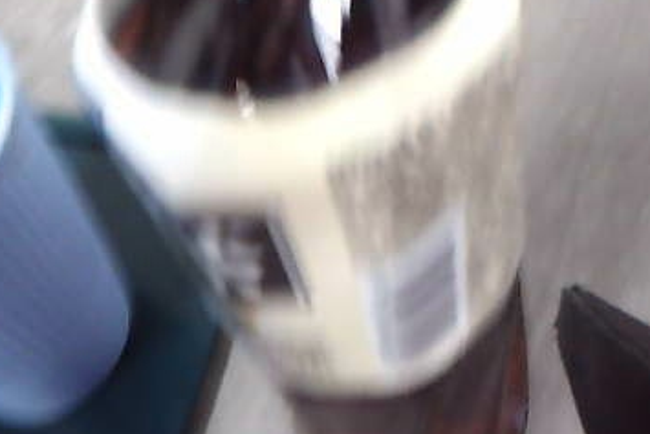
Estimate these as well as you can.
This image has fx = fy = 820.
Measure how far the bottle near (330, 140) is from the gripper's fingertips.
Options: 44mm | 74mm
44mm
